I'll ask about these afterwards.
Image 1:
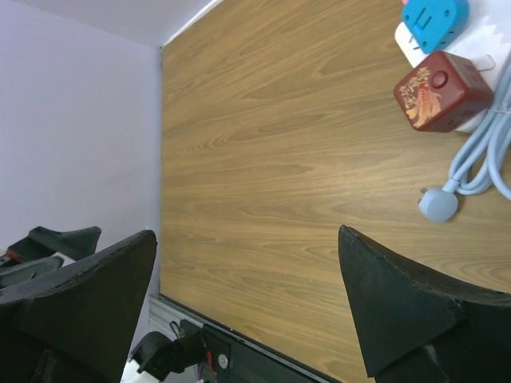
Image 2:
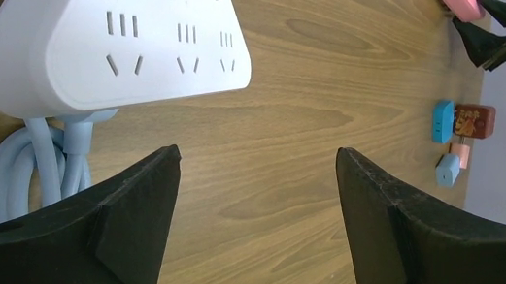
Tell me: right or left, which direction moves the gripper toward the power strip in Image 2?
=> left
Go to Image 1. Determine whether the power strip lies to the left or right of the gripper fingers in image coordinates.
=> right
